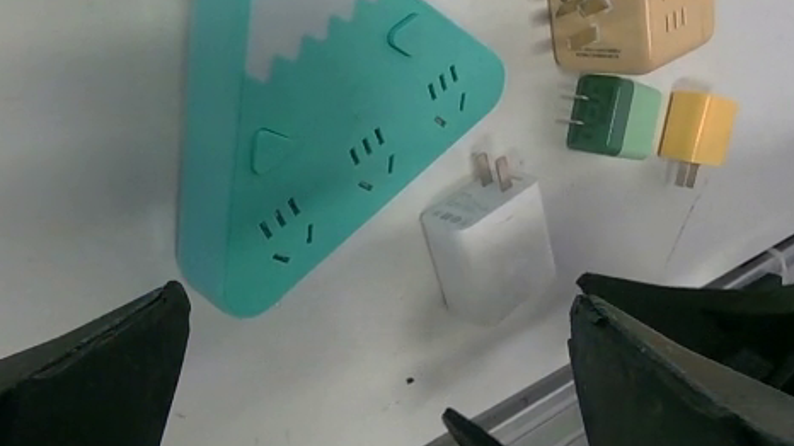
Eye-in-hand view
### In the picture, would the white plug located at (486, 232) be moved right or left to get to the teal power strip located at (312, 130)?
Left

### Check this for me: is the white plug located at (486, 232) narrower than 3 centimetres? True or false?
False

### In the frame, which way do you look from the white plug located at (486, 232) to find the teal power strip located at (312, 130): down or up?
Up

